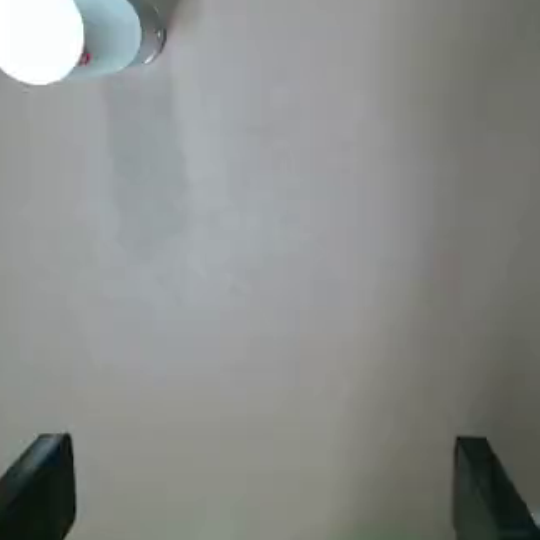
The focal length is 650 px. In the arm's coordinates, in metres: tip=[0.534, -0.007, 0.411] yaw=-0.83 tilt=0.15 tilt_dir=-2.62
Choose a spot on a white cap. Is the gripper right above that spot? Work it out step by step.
White cap: at (30, 19)
Going straight down, the gripper lands at: (316, 166)
Error right in the picture ≈ -0.154 m
Error up in the picture ≈ 0.113 m
Picture right, in the arm's axes = (cos(yaw), sin(yaw)) = (cos(-0.83), sin(-0.83)) = (0.675, -0.738)
Picture up, in the arm's axes = (-sin(yaw), cos(yaw)) = (0.738, 0.675)
Move = error right · picture right + error up · picture up = -0.154 · (0.675, -0.738) + 0.113 · (0.738, 0.675) = (-0.021, 0.190) m
Goal = tip + move = (0.534, -0.007) + (-0.021, 0.190) = (0.513, 0.183) m
Length of the move = √((-0.021)² + 0.190²) = 0.191 m
Lined up (within 0.02 m)? 0.191 ≥ 0.02, so no
